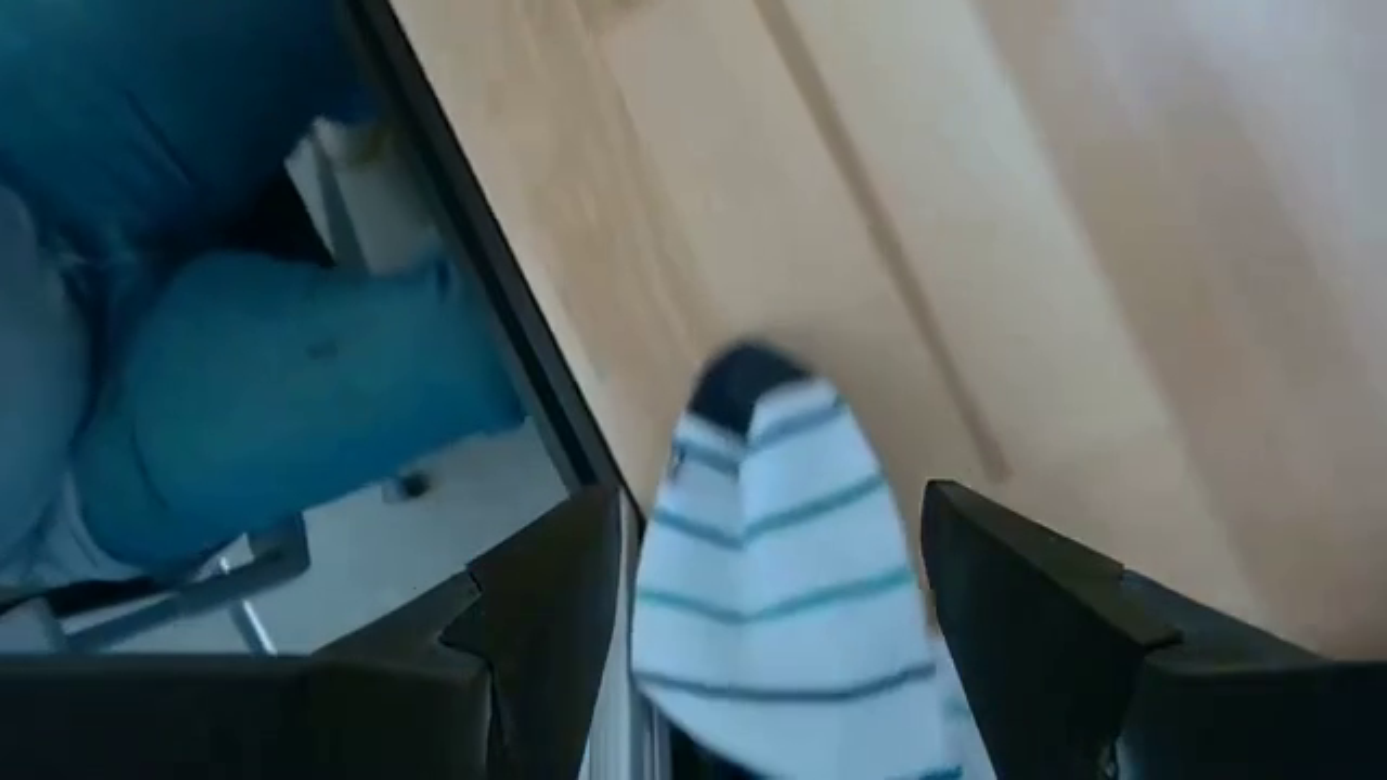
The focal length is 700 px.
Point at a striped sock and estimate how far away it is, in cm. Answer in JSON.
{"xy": [785, 568], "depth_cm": 16.4}
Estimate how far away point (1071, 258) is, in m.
0.167
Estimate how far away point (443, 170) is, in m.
0.225
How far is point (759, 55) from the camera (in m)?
0.184
